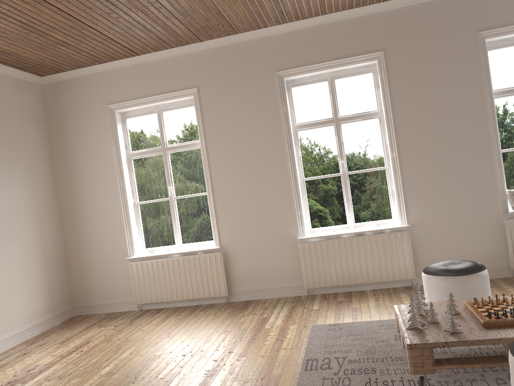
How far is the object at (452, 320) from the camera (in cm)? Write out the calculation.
Edge pixels: (448, 303), (461, 332)
Real size ≈ 18.7 cm
Size in pixels = √((461 − 448)² + (332 − 303)²) = 32 px
Focal length ≈ 450 px
Depth = focal length × real size / size in pixels = 450 × 18.7 / 32 = 263.0 cm
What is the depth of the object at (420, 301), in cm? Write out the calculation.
Edge pixels: (416, 283), (424, 316)
Real size ≈ 22.8 cm
Size in pixels = √((424 − 416)² + (316 − 283)²) = 34 px
Depth = focal length × real size / size in pixels = 450 × 22.8 / 34 = 301.8 cm
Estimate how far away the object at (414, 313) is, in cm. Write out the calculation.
Edge pixels: (412, 295), (409, 329)
Real size ≈ 21.5 cm
Size in pixels = √((412 − 409)² + (329 − 295)²) = 34 px
Depth = focal length × real size / size in pixels = 450 × 21.5 / 34 = 284.6 cm
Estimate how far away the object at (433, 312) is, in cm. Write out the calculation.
Edge pixels: (430, 301), (437, 323)
Real size ≈ 14.5 cm
Size in pixels = √((437 − 430)² + (323 − 301)²) = 23 px
Depth = focal length × real size / size in pixels = 450 × 14.5 / 23 = 283.7 cm
